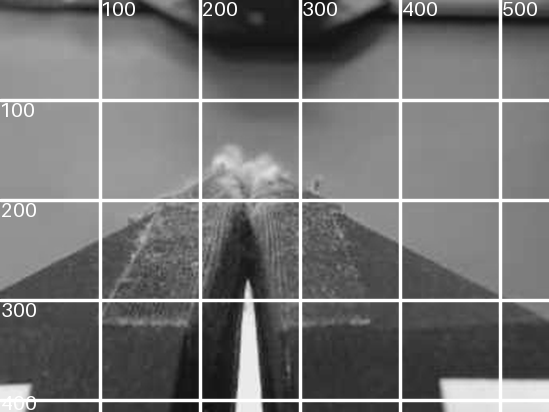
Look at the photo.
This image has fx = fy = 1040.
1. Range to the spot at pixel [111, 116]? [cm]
69.7
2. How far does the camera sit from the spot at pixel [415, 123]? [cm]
70.5
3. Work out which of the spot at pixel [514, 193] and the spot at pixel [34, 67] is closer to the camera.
spot at pixel [514, 193]
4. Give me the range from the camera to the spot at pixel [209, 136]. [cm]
68.2
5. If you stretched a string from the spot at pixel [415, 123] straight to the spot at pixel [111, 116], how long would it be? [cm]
20.7
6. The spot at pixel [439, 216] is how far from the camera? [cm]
62.1
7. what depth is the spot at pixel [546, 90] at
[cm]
75.0
